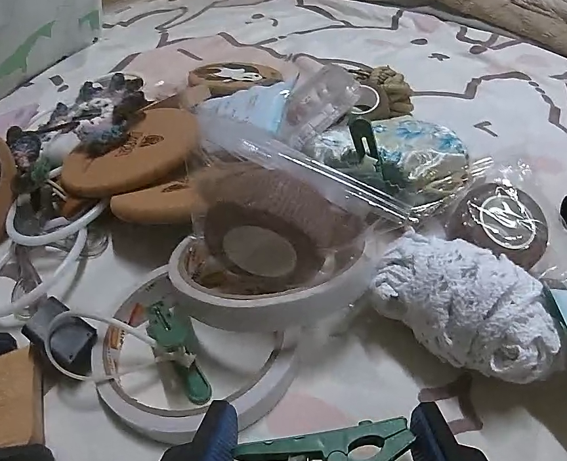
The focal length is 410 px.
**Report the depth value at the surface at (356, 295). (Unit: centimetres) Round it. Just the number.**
14

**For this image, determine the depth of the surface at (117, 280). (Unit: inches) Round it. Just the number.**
8

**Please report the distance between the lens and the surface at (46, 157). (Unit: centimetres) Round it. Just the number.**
25

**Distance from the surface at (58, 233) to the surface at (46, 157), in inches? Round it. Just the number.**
3

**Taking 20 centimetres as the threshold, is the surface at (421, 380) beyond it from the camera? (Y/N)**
N

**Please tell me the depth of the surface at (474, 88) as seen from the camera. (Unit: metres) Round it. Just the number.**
0.36

